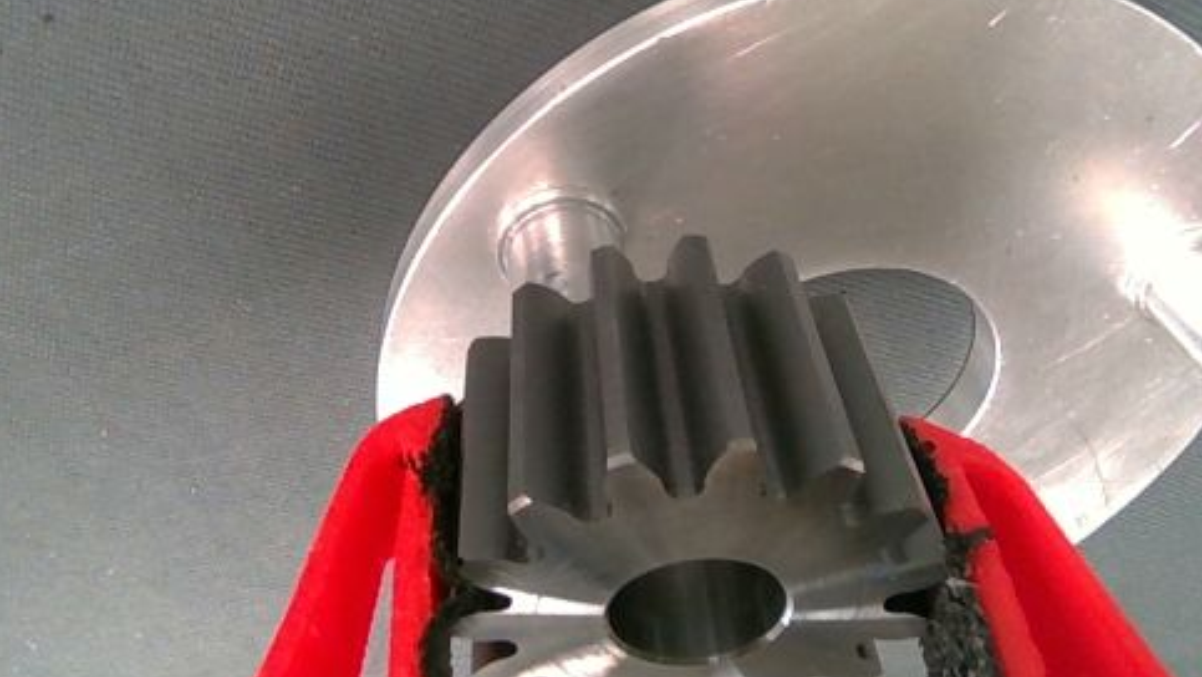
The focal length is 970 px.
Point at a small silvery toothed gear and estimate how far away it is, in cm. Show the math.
Pixel: (698, 516)
Endpoints: (464, 485), (919, 485)
Apparent span = 919 − 464 = 455 px
Actual span ≈ 3.6 cm
Distance from the camera = focal length × actual span / apparent span = 970 × 3.6 / 455 = 7.7 cm
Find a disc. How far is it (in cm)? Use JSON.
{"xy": [969, 118], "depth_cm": 12.0}
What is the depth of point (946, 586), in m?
0.078
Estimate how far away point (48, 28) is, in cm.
10.7
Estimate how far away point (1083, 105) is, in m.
0.121
